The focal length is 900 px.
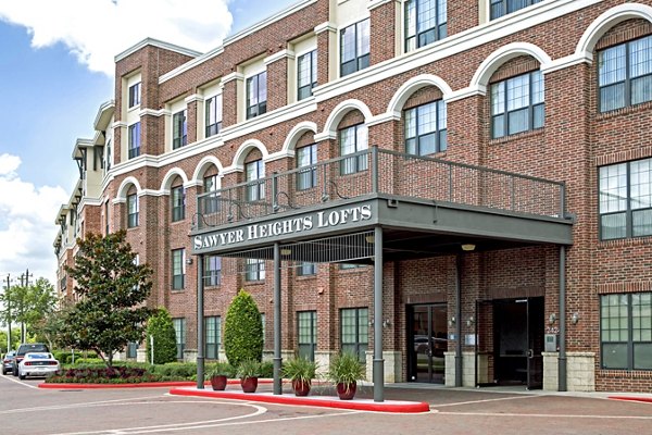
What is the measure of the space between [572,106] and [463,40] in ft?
15.2

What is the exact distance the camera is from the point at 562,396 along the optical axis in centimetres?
2227

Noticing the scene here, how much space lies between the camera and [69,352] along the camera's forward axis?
5806 cm

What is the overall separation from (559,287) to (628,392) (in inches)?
126

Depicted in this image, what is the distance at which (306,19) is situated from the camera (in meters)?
35.4

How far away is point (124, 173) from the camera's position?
47.7 m

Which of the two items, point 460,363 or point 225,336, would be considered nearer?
point 460,363

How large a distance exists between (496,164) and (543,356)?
5.81 metres

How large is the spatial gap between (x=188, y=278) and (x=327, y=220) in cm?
2266

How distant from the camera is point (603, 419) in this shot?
1692cm

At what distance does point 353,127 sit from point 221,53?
36.6 feet

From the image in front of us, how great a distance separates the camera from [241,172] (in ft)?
128

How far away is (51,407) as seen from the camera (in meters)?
23.4

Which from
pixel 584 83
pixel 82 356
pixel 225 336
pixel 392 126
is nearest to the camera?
pixel 584 83

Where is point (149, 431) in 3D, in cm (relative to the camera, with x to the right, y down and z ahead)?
(-323, 391, 1653)

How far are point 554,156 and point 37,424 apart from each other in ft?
48.9

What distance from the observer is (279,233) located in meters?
22.9

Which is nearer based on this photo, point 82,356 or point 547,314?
point 547,314

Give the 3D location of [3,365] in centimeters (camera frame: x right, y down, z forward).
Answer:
(-1924, 886, 5394)

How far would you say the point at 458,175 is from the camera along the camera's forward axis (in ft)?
88.8

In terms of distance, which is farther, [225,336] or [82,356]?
[82,356]

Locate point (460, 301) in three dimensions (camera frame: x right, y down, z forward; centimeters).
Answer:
(404, 254, 2720)

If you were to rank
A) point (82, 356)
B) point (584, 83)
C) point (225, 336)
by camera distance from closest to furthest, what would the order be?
point (584, 83) < point (225, 336) < point (82, 356)
